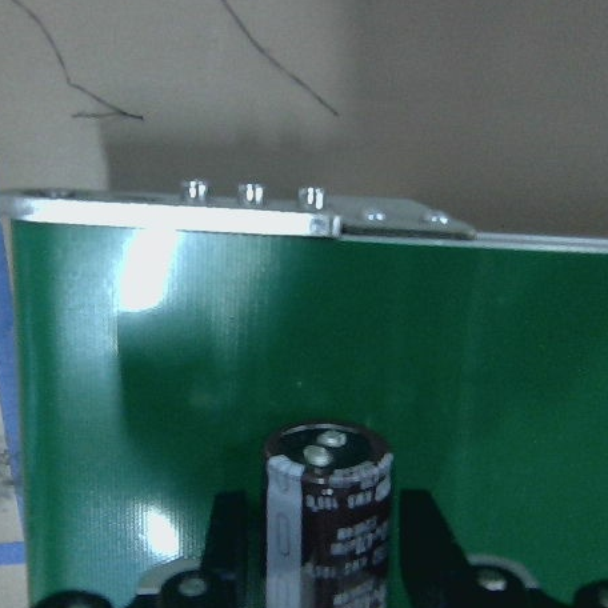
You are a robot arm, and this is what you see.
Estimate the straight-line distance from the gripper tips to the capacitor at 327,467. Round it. 0.04m
